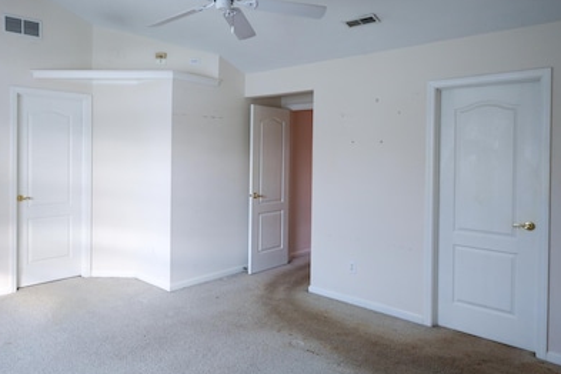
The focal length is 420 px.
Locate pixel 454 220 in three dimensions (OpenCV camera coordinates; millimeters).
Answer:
(1403, 262, 3814)

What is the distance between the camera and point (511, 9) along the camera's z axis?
3.09 metres

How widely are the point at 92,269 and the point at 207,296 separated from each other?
1.43 m

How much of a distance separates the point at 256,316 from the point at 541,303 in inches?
82.5

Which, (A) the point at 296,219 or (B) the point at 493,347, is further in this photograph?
(A) the point at 296,219

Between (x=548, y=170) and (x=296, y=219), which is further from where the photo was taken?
(x=296, y=219)

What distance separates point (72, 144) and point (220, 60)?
1.89 meters

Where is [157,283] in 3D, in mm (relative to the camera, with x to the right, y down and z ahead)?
(-1312, 1013, 4383)

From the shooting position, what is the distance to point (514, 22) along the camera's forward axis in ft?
10.6

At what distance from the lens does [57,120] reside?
163 inches

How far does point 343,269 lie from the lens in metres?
4.34

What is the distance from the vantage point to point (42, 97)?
3.98m

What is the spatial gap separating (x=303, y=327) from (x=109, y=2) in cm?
343

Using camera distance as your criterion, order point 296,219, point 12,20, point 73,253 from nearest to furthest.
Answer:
point 12,20
point 73,253
point 296,219

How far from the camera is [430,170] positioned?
3.76m

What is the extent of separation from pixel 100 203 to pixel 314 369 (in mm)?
2902

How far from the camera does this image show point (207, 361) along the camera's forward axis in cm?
292

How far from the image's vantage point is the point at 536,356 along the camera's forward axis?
11.2 feet

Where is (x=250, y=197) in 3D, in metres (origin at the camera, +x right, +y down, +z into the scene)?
(-0.38, 0.12, 5.02)

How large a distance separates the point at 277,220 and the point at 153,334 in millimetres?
2476

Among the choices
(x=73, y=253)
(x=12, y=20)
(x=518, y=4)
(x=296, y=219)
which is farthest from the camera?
(x=296, y=219)

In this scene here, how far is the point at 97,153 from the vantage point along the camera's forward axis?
175 inches
